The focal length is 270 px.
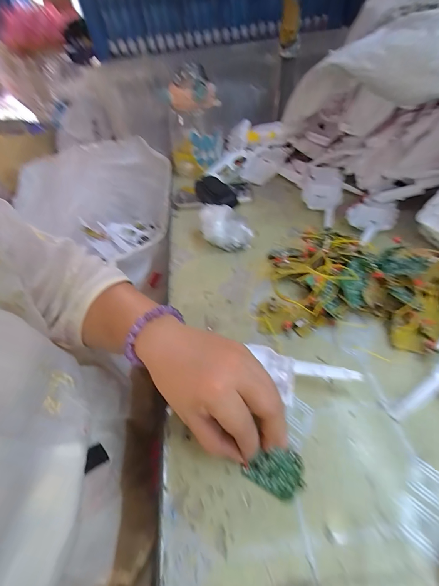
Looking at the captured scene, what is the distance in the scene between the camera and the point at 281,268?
0.352 metres

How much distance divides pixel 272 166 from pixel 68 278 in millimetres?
453

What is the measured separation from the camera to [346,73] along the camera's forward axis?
348 millimetres

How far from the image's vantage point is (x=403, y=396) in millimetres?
247

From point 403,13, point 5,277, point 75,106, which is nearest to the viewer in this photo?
point 5,277

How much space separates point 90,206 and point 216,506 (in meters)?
0.749

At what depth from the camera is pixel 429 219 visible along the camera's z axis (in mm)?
351

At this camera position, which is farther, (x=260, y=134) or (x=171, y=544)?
(x=260, y=134)

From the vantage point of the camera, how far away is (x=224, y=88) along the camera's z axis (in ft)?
3.156

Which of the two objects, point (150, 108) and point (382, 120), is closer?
point (382, 120)

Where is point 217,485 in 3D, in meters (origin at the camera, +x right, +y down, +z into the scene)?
(-0.002, 0.150, 0.212)

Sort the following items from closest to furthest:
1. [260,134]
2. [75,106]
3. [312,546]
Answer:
[312,546]
[260,134]
[75,106]

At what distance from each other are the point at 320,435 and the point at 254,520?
83 millimetres

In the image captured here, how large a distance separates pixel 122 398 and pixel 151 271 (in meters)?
0.277

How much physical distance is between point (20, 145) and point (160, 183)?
943mm

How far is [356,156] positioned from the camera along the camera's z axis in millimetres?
467

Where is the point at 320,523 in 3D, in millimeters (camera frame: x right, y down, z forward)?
(72, 164, 193)

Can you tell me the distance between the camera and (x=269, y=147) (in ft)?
2.025

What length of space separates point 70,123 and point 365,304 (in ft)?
4.776

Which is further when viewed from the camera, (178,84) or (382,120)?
(178,84)

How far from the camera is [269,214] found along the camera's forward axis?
0.480 m

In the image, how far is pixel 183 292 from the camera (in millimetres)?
360

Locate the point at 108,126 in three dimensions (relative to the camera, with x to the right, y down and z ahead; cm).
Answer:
(-43.7, -65.6, 106.9)
